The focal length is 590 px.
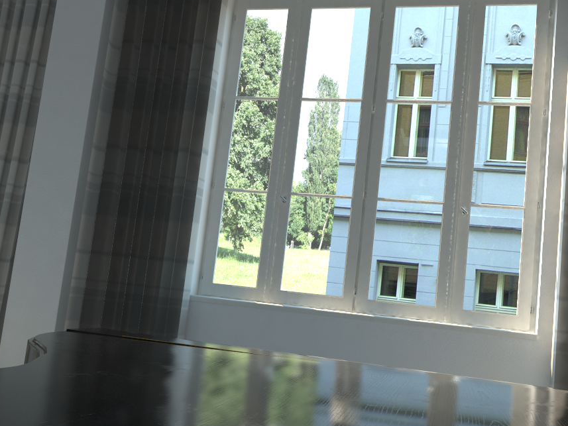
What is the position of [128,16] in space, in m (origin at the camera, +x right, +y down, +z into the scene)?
(-1.00, -1.27, 3.87)

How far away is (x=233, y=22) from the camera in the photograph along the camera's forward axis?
155 inches

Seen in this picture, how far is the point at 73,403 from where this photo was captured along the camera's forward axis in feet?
2.20

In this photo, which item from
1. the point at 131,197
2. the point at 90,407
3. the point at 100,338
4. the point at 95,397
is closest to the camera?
the point at 90,407

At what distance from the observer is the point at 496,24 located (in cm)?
346

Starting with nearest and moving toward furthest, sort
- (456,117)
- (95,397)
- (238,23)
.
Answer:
(95,397) < (456,117) < (238,23)

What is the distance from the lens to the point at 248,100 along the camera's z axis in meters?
3.81

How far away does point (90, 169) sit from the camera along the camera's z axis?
12.4ft

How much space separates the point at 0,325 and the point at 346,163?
248 centimetres

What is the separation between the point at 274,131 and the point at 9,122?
180cm

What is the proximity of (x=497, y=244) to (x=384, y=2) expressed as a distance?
65.0 inches

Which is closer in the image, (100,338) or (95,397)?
(95,397)

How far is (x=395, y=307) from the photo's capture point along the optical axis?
11.0 feet

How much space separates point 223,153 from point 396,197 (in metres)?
1.14

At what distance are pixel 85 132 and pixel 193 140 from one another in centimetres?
72

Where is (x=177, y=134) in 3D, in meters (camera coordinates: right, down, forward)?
(-0.66, -0.49, 3.71)

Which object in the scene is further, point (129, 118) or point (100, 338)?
point (129, 118)

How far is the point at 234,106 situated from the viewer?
12.5 ft

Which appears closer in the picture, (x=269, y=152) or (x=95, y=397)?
(x=95, y=397)

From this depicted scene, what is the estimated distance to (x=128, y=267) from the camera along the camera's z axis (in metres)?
3.57

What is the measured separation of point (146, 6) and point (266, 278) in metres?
1.91

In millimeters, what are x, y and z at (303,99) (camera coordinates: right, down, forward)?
(121, -713, 3701)

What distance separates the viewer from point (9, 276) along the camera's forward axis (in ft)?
12.9
